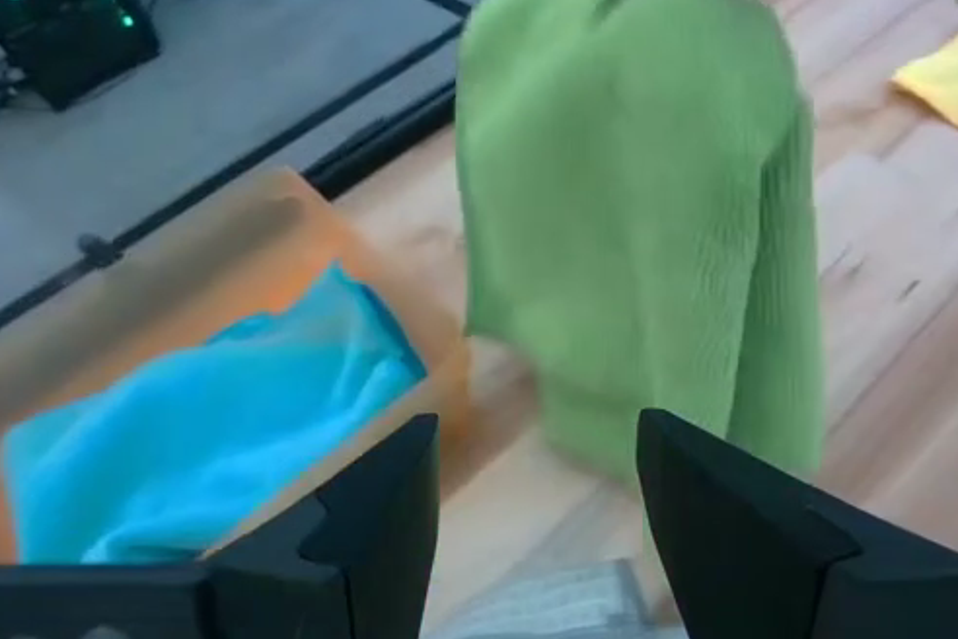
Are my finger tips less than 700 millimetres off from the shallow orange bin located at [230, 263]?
yes
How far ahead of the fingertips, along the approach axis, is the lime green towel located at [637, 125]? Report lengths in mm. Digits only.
87
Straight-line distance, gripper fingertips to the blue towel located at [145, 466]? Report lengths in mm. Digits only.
274
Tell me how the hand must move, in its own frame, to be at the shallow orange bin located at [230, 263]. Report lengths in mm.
167 to the left, 42 down and 292 forward
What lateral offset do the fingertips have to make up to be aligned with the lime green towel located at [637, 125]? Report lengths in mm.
34 to the right
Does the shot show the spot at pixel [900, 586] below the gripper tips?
yes
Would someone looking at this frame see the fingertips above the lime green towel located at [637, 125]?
no
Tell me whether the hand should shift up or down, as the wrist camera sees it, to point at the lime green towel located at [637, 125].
up
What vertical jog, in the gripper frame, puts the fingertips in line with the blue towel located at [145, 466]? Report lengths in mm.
116 down
